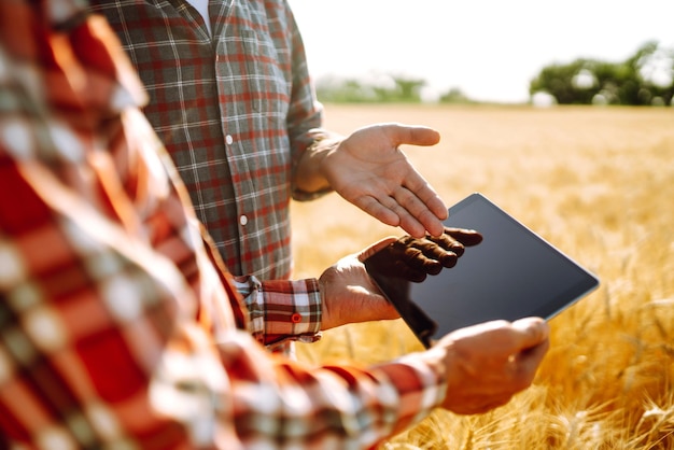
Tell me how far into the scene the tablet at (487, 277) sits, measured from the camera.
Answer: Around 895 millimeters.
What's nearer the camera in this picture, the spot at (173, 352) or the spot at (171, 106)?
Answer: the spot at (173, 352)
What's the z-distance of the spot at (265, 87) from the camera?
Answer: About 1047 millimeters.
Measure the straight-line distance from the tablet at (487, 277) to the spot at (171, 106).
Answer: It's about 447 millimeters.
